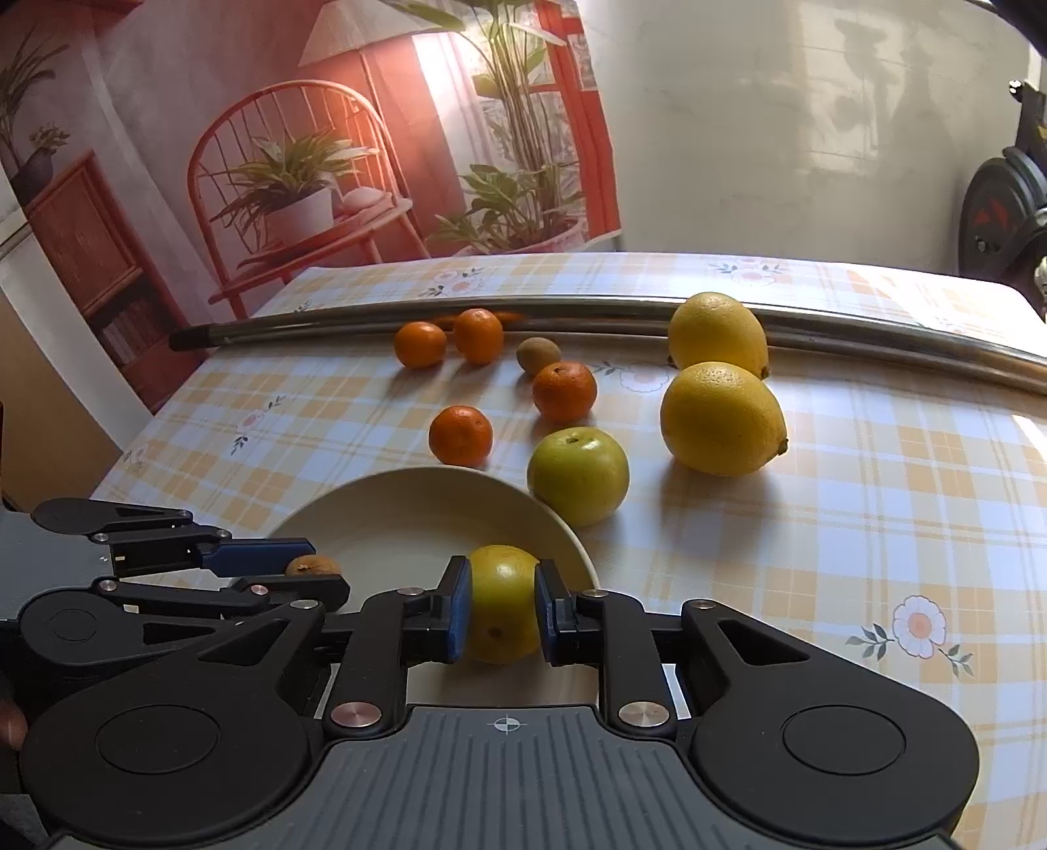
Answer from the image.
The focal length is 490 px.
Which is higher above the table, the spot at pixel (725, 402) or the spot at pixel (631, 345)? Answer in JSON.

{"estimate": "spot at pixel (725, 402)"}

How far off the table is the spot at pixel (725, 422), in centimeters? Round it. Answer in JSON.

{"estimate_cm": 4}

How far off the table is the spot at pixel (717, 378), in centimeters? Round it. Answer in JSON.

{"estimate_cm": 5}

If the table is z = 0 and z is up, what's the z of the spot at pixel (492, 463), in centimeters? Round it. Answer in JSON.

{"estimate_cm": 0}

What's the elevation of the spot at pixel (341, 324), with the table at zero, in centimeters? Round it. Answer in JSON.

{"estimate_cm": 2}

